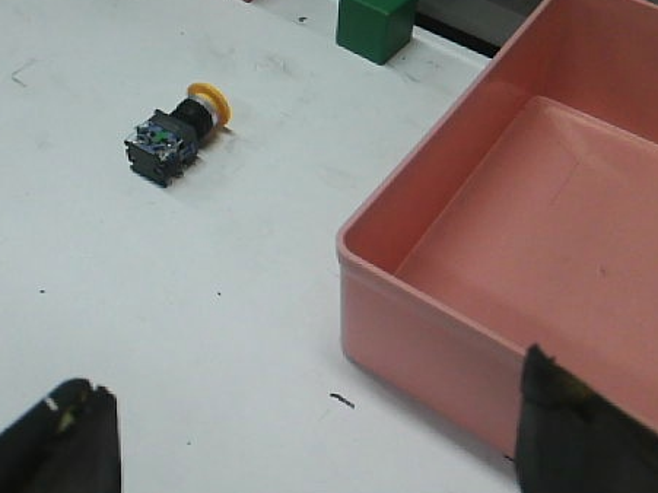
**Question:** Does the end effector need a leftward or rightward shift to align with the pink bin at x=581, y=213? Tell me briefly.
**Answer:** To grasp the pink bin at x=581, y=213, the jaws have to slide right.

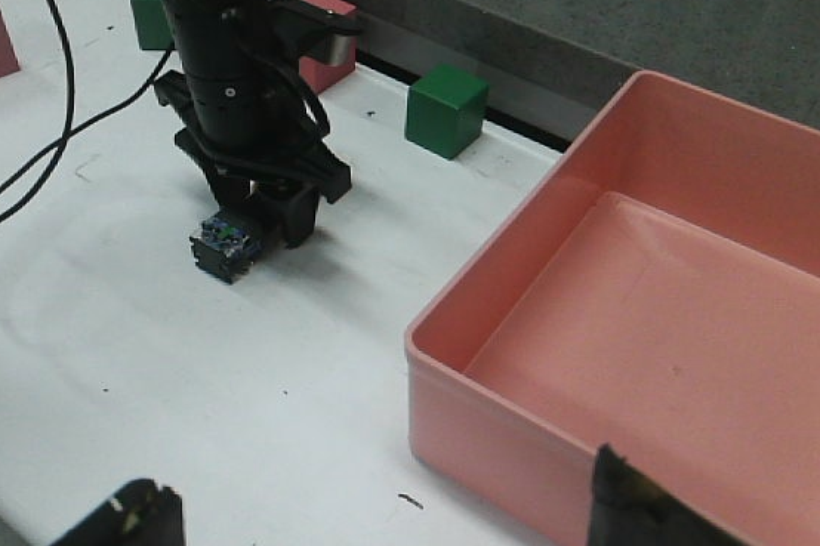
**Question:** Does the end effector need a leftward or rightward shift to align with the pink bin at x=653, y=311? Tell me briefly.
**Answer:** To grasp the pink bin at x=653, y=311, the jaws have to slide right.

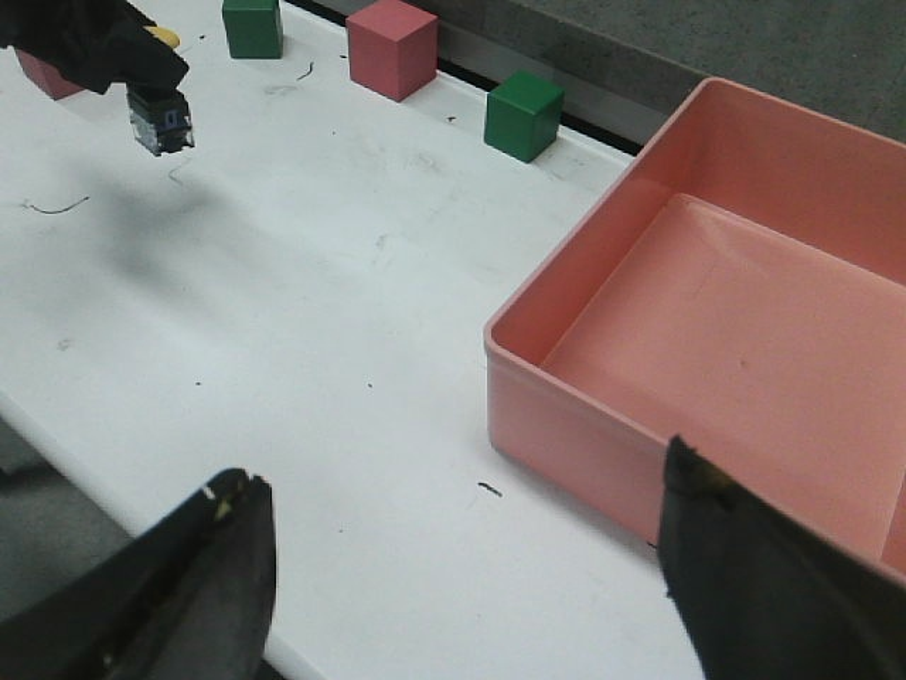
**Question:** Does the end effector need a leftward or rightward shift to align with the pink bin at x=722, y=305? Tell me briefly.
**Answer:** To grasp the pink bin at x=722, y=305, the jaws have to slide right.

